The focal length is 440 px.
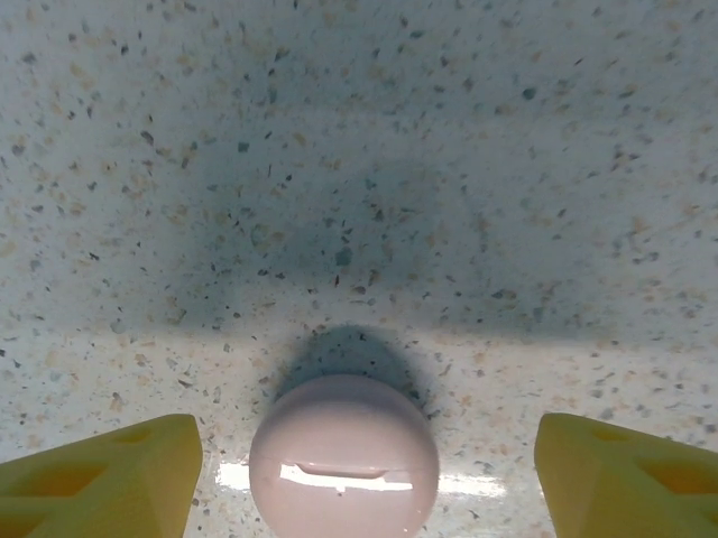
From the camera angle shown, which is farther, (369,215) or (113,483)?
(369,215)

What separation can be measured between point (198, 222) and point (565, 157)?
98 millimetres

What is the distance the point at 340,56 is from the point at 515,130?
0.05 m

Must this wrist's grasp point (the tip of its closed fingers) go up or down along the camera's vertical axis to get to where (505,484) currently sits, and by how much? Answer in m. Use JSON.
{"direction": "down", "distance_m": 0.027}

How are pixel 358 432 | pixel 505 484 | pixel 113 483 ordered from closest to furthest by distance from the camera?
pixel 113 483, pixel 358 432, pixel 505 484

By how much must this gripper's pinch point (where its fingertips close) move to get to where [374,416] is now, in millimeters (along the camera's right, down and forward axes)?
(2, 0, 12)

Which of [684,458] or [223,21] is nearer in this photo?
[684,458]

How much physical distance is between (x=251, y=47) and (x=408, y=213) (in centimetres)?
5.8

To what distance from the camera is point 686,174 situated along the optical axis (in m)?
0.11

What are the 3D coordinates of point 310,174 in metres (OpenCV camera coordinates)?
(-0.013, -0.026, 0.115)

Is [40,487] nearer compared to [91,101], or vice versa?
[40,487]

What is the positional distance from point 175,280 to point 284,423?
1.94 inches

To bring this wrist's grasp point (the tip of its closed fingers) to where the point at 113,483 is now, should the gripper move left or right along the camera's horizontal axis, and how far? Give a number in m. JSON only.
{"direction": "left", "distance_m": 0.038}

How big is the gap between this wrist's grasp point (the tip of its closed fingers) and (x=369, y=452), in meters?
0.01

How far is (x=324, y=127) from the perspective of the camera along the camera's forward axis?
113mm

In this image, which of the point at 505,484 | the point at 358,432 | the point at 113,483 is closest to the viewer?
the point at 113,483

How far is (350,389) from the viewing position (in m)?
0.11

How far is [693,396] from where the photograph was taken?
120 millimetres

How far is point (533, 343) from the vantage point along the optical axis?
0.12m

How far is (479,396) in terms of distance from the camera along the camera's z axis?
0.402ft

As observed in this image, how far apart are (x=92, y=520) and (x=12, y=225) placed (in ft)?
0.32

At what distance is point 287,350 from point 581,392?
8.3 cm

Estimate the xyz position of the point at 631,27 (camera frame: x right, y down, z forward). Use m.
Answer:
(0.067, -0.061, 0.107)

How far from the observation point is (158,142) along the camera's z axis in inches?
4.54

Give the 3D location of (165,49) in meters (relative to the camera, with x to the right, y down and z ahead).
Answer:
(-0.050, -0.058, 0.112)

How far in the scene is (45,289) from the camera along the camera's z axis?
0.401 ft

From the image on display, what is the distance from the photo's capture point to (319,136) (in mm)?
114
